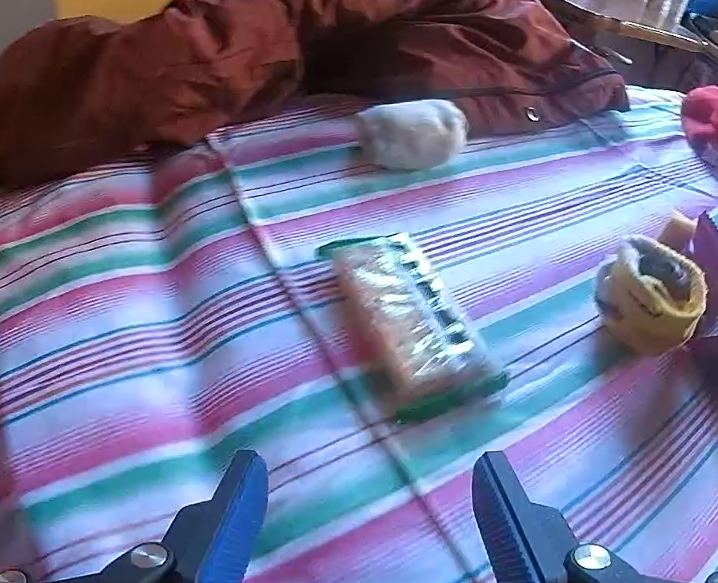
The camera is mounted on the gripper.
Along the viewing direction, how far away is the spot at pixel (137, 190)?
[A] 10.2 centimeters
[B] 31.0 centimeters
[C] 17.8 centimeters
B
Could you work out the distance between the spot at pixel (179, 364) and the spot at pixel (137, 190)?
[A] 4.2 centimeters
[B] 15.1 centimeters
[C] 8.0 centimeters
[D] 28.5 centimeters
B
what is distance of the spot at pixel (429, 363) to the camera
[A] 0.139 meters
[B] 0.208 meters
B
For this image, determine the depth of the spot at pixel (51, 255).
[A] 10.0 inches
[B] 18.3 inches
A
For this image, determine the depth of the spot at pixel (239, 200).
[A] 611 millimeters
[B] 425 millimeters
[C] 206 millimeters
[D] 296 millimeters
D
